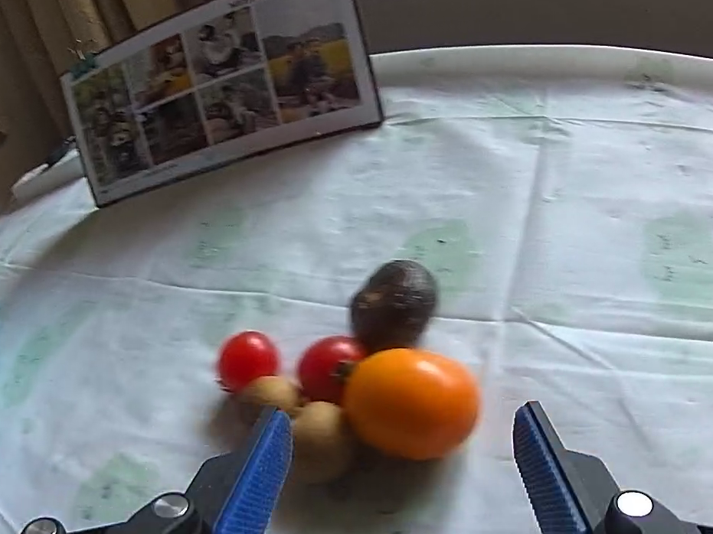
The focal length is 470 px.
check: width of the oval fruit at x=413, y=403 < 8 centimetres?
Yes.

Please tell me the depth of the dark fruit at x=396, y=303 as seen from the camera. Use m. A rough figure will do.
Around 0.18 metres.

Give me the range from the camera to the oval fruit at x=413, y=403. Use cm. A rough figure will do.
Around 14 centimetres.

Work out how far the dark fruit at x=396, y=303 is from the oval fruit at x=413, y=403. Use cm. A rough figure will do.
Around 5 centimetres.

